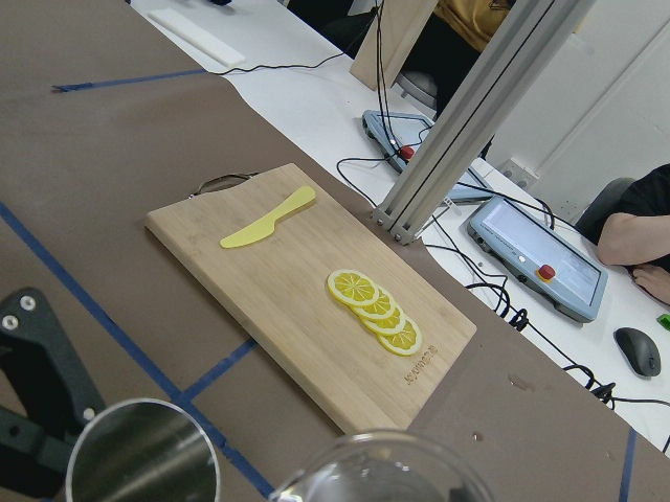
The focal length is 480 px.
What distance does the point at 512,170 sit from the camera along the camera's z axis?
2.460 m

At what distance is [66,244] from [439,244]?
64.2 cm

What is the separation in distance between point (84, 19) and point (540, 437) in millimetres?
846

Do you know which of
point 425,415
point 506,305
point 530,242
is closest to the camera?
point 425,415

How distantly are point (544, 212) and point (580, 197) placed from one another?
54.48 inches

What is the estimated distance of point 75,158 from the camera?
0.528m

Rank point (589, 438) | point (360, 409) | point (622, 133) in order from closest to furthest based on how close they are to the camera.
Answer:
point (360, 409), point (589, 438), point (622, 133)

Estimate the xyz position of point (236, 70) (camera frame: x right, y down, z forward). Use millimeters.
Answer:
(-214, -383, 1036)

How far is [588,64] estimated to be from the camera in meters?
2.107

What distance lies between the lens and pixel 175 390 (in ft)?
1.307

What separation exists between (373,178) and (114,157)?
53.4 centimetres

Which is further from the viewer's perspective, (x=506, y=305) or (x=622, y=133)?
(x=622, y=133)

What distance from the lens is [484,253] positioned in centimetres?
95.4

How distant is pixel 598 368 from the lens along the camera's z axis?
2.805ft

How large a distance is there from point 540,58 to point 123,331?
48.0 cm

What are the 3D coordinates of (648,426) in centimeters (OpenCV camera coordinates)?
(52.0, 29.5, 80.2)

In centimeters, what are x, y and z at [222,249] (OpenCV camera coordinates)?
(-11.8, 0.0, 50.2)

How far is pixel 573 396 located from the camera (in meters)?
0.609

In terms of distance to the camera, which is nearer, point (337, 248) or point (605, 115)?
point (337, 248)

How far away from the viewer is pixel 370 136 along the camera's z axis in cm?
109.3

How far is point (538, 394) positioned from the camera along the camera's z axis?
0.585m

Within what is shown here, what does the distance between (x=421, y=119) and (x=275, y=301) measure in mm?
856

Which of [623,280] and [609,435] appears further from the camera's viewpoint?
[623,280]
